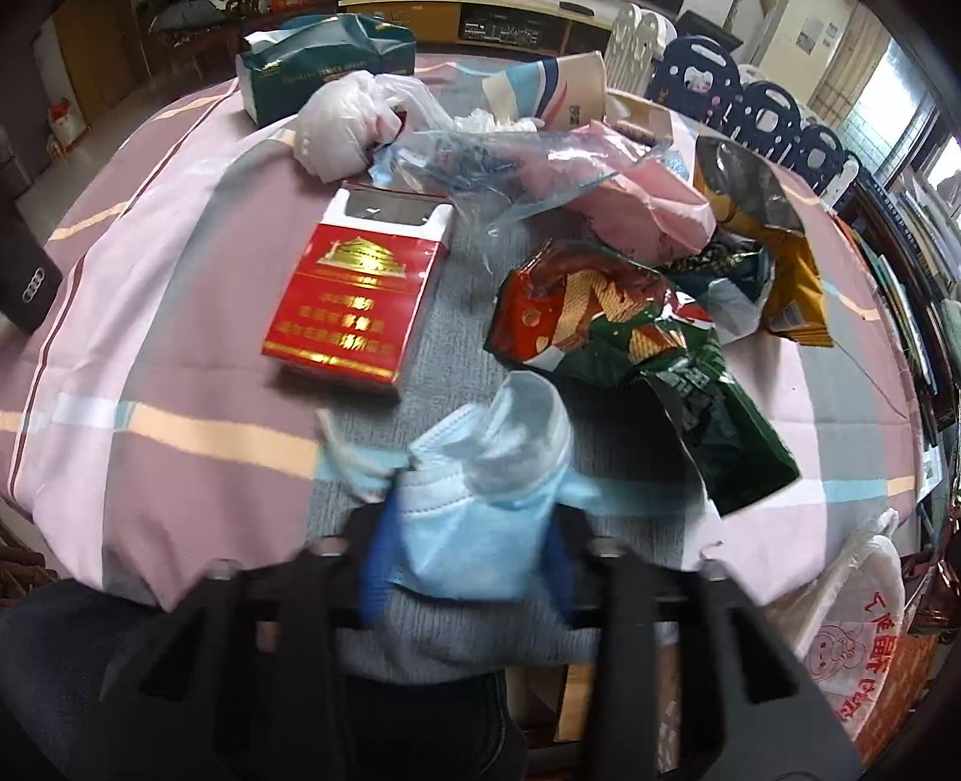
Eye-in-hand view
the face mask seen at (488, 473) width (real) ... 5.1 centimetres
